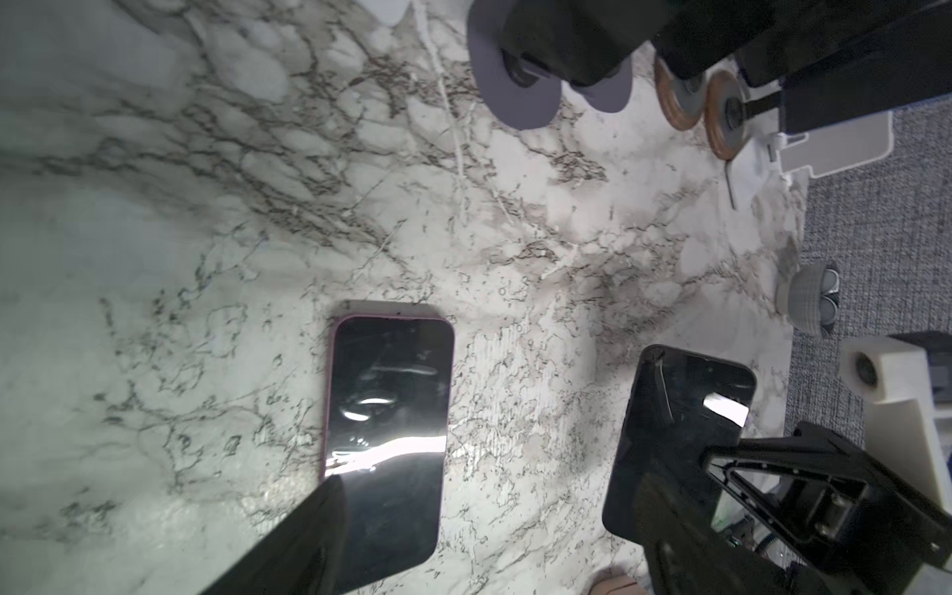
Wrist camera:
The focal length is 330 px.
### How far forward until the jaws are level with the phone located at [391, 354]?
95 millimeters forward.

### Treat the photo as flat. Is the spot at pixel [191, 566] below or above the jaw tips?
Below.

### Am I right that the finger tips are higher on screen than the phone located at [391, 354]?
No.

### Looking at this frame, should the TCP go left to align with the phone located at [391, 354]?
yes

